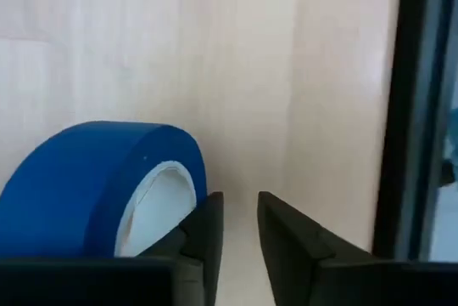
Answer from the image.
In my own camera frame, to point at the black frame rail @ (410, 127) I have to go up.
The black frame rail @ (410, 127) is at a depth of 126 mm.
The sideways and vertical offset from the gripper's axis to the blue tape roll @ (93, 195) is 39 mm to the left and 24 mm up.
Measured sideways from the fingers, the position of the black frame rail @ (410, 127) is 81 mm to the right.
